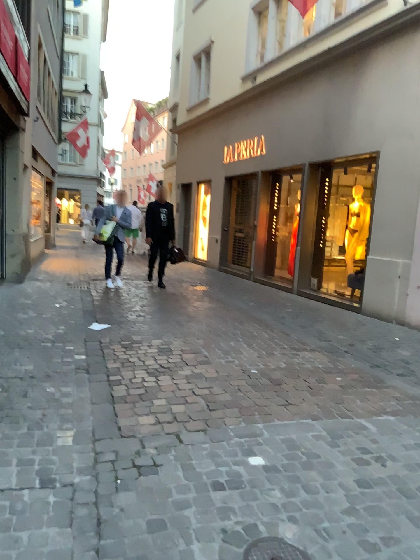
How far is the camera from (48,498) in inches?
80.5

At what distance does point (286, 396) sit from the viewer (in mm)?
3412

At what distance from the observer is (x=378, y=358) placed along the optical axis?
4559 mm

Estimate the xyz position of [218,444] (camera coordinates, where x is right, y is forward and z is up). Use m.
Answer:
(0.05, 2.62, -0.96)

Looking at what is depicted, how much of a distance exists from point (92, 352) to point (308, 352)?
2.10 metres

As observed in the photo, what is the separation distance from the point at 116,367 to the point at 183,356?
0.67 m

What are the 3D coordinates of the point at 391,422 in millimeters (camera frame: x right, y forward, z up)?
(1203, 3076, -978)

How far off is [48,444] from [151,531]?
90cm

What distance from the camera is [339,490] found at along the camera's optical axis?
222cm

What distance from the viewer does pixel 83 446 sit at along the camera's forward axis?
2521mm

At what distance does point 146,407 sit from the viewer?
3.10 m

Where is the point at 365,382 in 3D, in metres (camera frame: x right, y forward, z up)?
(1.28, 3.83, -0.89)

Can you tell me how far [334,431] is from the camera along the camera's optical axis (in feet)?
9.46

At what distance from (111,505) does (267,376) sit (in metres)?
2.01

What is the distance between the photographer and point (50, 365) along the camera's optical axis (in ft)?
12.7

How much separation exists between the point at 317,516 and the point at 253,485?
13.2 inches

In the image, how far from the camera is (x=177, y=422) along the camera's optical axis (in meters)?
2.88
